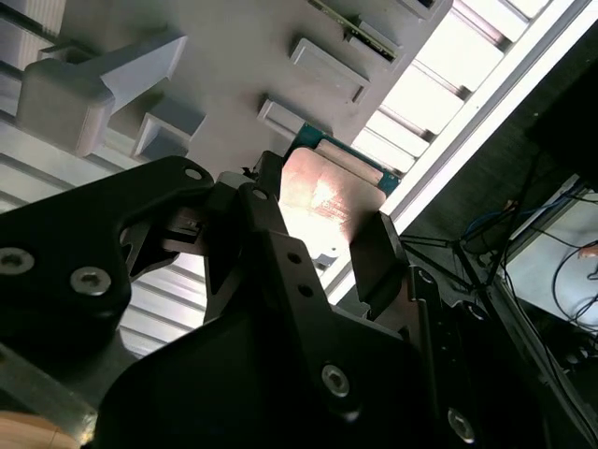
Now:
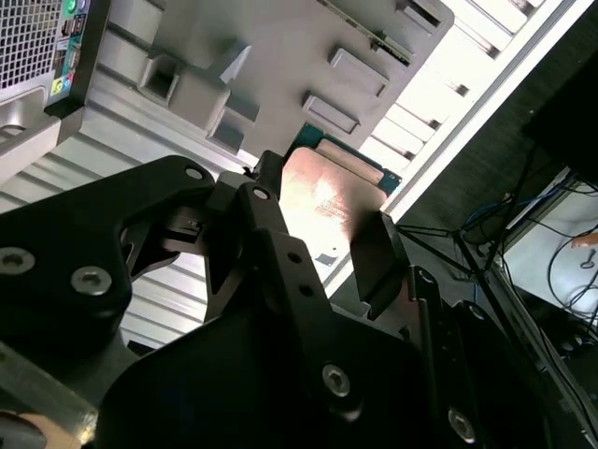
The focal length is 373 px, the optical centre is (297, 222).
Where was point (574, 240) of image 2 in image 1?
[580, 251]
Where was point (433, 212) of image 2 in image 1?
[431, 221]
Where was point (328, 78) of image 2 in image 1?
[290, 78]
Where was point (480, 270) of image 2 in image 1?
[482, 284]
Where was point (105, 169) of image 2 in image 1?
[23, 191]
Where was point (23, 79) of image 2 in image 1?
out of view
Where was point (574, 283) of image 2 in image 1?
[580, 295]
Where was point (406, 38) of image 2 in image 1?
[391, 25]
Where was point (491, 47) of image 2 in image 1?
[502, 37]
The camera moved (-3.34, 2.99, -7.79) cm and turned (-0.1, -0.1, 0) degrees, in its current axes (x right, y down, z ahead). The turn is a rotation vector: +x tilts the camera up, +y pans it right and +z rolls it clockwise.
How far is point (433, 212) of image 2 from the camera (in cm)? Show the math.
Match in image 1: (431, 221)
Lens distortion: small
With the camera's turn undone = (431, 221) rotated by (0.1, 0.1, 0) degrees = (432, 220)
Disparity in y = 220 - 212 = 8 px, too small to triangulate
Depth ≈ 140.7 cm
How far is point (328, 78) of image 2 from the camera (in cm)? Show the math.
Match in image 1: (290, 78)
Lens distortion: small
With the camera's turn undone = (290, 78) rotated by (0.1, 0.1, 0) degrees = (291, 77)
Disparity in x = 291 - 328 = -37 px
Pixels from centre = 291 - 297 = -6 px
Depth = (focal length * move right - pixels from centre * move ahead) / disparity = (373 * (-3.34) - (-6) * (-7.79)) / (-37) = (-1245.82 - 46.74) / (-37) = -1292.56 / (-37) = 34.9 cm
